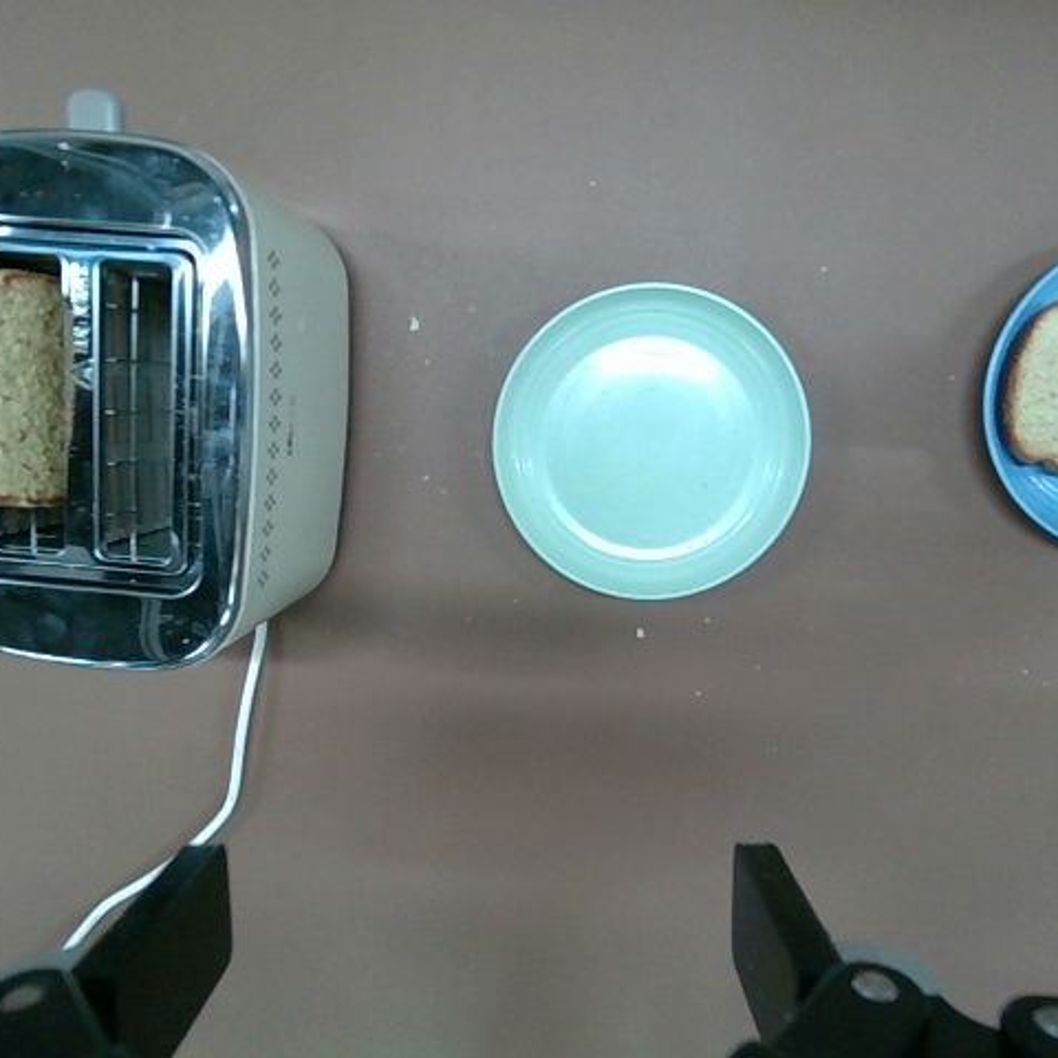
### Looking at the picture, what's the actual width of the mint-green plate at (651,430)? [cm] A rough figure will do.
Roughly 20 cm.

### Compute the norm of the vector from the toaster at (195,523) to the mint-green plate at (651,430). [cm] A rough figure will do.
Close to 29 cm.

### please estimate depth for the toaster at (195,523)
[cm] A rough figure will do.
The depth is 41 cm.

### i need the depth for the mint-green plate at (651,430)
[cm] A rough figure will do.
56 cm.

